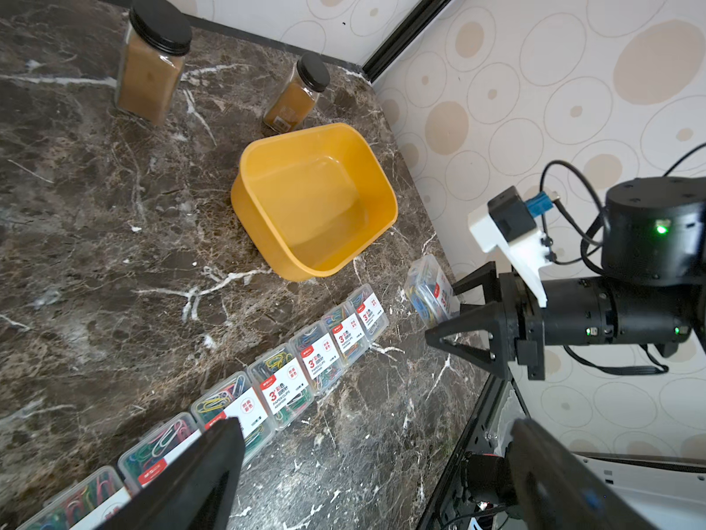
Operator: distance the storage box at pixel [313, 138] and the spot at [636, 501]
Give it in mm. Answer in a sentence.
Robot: The storage box at pixel [313, 138] and the spot at [636, 501] are 604 millimeters apart.
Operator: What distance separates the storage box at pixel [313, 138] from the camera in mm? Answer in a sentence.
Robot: The range from the camera to the storage box at pixel [313, 138] is 418 millimeters.
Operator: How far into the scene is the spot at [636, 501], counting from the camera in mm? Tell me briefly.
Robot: The depth at the spot at [636, 501] is 341 millimeters.
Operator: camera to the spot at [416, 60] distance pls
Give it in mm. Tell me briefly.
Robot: The depth of the spot at [416, 60] is 668 millimeters.
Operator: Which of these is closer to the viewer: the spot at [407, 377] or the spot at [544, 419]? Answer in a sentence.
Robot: Measured from the camera, the closer of the spot at [407, 377] and the spot at [544, 419] is the spot at [407, 377].
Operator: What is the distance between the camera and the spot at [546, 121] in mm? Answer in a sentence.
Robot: In this image, the depth of the spot at [546, 121] is roughly 548 millimeters.
